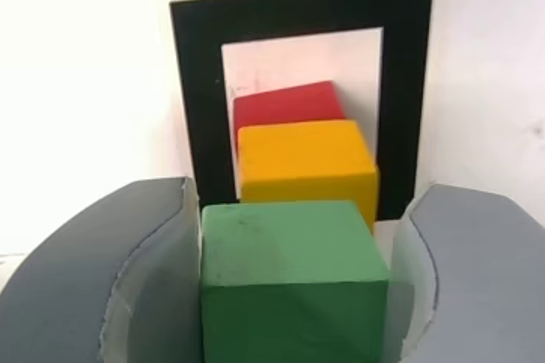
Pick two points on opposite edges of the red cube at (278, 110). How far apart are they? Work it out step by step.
True span ≈ 4.2 cm
Endpoints: (234, 124), (338, 93)
Apparent span = √((338 − 234)² + (124 − 93)²) = 109 px
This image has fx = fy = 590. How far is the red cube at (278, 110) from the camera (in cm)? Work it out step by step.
Depth = focal length × true span / apparent span = 590 × 4.2 / 109 = 22.7 cm
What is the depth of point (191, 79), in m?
0.238
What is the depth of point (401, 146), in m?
0.250
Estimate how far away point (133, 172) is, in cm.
26.3
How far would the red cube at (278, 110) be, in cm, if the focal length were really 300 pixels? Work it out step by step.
Depth = focal length × true span / apparent span = 300 × 4.2 / 109 = 11.6 cm
